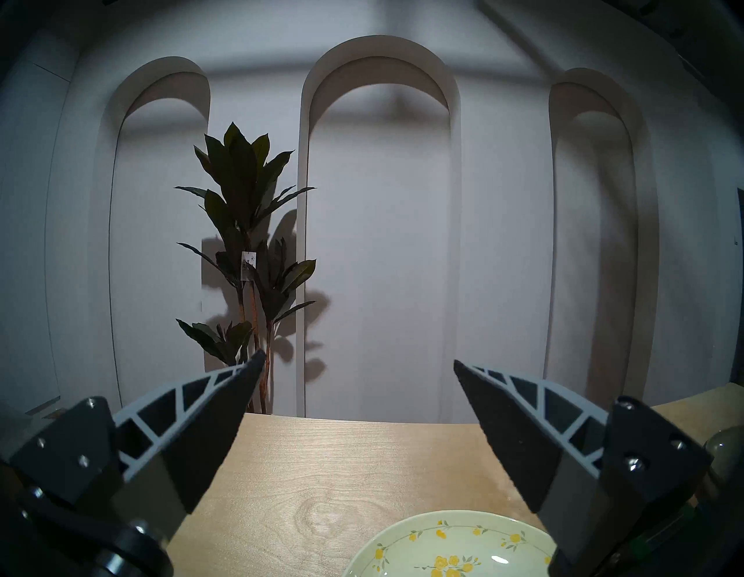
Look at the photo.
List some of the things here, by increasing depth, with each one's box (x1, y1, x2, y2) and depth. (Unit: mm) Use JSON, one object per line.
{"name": "green floral plate", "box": [342, 510, 555, 577], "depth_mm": 199}
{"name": "green potted plant", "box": [175, 123, 315, 413], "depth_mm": 1069}

